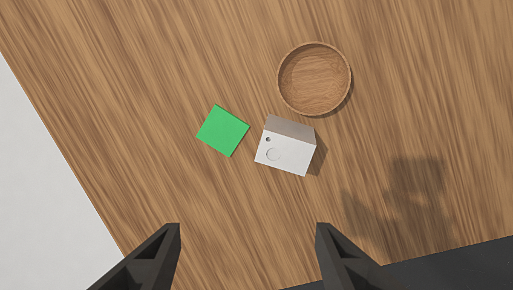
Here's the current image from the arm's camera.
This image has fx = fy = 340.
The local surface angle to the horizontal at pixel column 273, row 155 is 1 deg.
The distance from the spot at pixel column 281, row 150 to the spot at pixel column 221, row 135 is 11.0 cm.
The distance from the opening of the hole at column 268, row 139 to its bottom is 0.9 cm.
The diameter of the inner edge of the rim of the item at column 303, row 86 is 8.6 cm.
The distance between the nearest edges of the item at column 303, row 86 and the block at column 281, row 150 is 2.0 cm.
